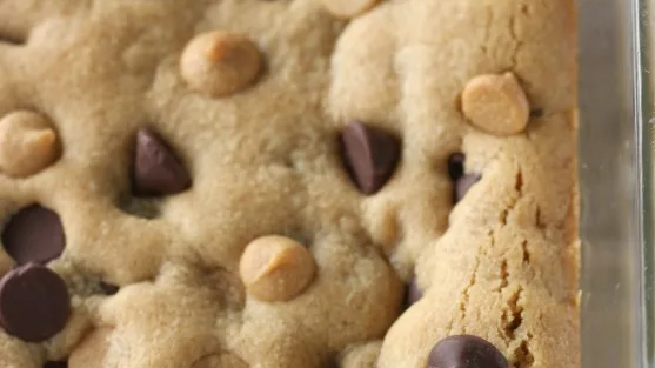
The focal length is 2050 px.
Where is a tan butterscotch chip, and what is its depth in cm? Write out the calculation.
Position in the image: (220, 64)
Opposite edges: (181, 67), (262, 59)
Apparent size = sqrt((262 - 181)**2 + (67 - 59)**2) = 81 px
True size ~ 1.1 cm
Distance from the camera = focal length * true size / apparent size = 2050 * 1.1 / 81 = 27.8 cm
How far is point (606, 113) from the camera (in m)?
0.29
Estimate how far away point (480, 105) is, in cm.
28.1
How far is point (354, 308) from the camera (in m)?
0.27
